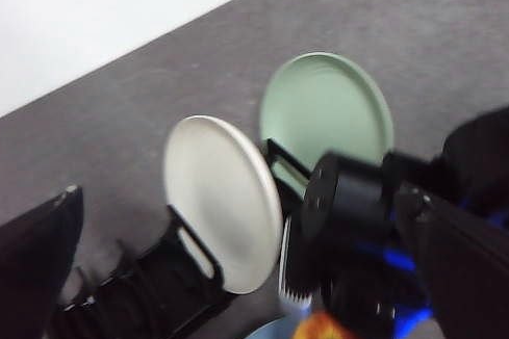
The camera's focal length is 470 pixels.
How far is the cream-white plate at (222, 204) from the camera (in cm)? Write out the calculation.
True size ≈ 19.9 cm
Opposite edges: (187, 118), (262, 284)
Size in the image = √((262 − 187)² + (284 − 118)²) = 182 px
Distance = focal length × true size / size in the image = 470 × 19.9 / 182 = 51.4 cm
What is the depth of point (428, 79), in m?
0.795
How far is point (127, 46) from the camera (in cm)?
93.6
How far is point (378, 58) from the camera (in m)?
0.847
